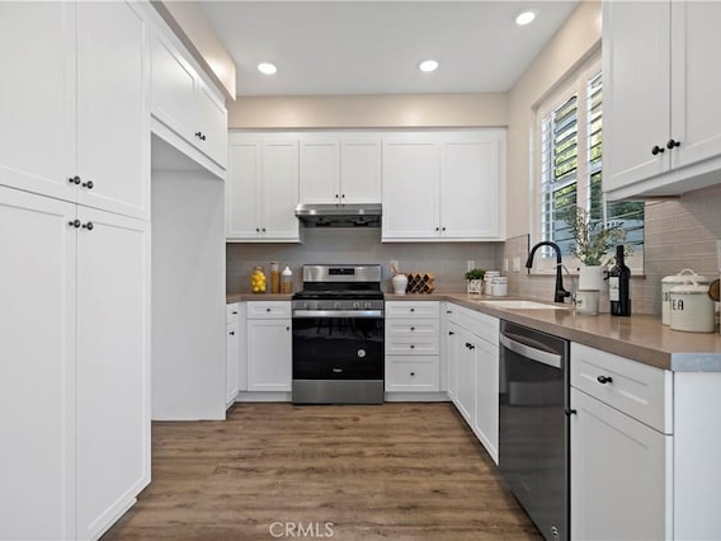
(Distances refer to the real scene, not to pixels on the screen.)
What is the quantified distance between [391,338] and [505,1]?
2485 mm

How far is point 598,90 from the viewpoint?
2.38m

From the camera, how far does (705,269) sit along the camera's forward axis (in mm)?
1564

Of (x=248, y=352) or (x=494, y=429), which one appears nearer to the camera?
(x=494, y=429)

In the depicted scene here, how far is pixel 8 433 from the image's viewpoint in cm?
114

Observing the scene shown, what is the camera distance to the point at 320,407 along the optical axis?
3.29 m

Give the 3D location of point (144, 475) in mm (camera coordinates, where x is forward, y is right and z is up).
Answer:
(1868, -1024, -969)

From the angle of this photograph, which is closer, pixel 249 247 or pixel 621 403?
pixel 621 403

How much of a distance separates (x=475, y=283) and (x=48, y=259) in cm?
314

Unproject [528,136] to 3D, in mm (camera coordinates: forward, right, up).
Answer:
(3191, 1347, 1074)

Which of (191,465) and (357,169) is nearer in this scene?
(191,465)

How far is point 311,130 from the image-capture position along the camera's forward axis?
3.64 metres

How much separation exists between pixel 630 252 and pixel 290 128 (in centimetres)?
284

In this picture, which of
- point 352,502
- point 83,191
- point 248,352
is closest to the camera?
point 83,191

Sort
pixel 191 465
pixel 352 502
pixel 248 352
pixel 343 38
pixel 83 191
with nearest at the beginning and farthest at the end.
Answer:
pixel 83 191, pixel 352 502, pixel 191 465, pixel 343 38, pixel 248 352

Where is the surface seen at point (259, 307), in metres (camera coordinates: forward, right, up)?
(3.39, -0.87, -0.32)

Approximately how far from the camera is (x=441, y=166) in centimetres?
363

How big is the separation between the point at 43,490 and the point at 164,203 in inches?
83.2

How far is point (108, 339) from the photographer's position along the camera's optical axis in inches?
62.4

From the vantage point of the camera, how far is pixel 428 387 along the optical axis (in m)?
3.39

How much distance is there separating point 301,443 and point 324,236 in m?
2.01

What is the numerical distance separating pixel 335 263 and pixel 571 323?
2658mm

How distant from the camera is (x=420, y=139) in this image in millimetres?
3633
